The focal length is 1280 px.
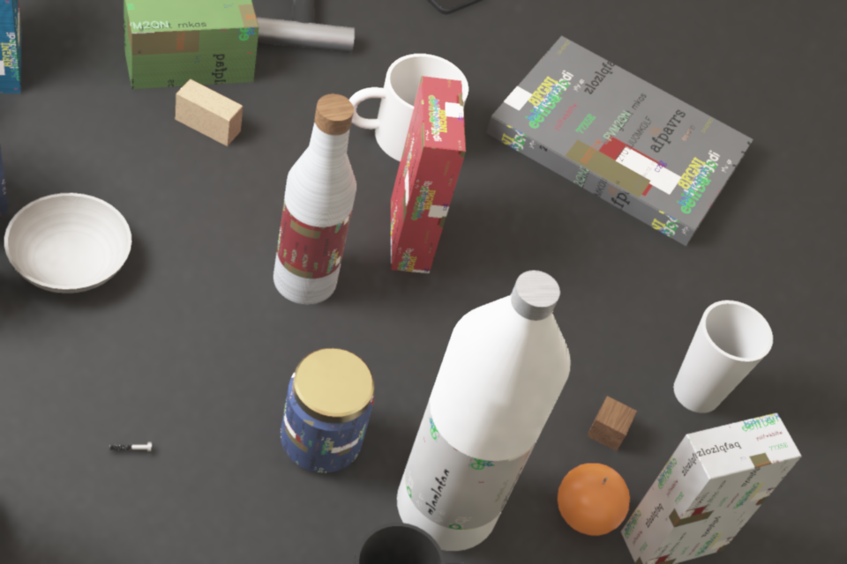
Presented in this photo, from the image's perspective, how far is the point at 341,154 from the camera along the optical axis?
1060 millimetres

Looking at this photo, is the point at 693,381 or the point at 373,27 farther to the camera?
the point at 373,27

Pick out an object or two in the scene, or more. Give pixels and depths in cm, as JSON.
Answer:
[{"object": "box", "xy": [709, 490], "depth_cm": 97.6}]

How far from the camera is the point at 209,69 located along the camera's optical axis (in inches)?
52.11

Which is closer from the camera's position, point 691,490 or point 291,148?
point 691,490

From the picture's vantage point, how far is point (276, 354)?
45.49 inches

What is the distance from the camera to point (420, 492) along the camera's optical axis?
3.361 feet

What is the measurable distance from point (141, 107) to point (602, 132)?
1.584ft

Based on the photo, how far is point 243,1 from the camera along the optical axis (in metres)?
1.312

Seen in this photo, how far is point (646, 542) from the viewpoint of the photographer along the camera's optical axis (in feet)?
3.503

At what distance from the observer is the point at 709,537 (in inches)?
42.20

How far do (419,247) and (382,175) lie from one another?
0.131 meters

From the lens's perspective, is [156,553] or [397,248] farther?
[397,248]

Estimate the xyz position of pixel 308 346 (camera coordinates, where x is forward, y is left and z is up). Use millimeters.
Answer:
(1167, 105, -59)

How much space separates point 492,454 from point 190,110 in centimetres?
53.6

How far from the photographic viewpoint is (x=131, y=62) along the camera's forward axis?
129.6cm

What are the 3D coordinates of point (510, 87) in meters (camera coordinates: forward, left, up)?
(1.422, -0.097, 0.216)

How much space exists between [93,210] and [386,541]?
437 millimetres
